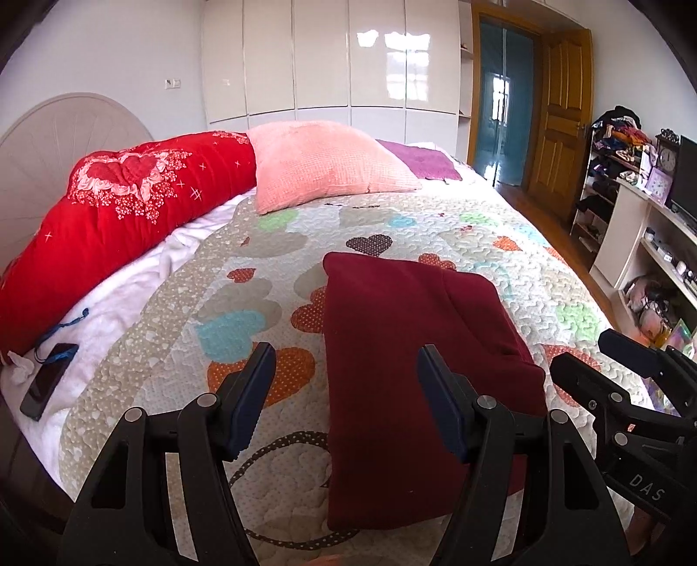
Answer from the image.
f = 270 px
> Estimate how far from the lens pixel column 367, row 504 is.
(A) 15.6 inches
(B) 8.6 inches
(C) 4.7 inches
C
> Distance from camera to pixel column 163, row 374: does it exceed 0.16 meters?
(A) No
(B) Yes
B
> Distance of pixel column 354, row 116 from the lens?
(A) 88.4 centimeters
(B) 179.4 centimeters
B
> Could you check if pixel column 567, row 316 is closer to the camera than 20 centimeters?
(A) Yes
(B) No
B
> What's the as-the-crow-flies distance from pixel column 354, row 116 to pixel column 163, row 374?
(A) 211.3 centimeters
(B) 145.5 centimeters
A
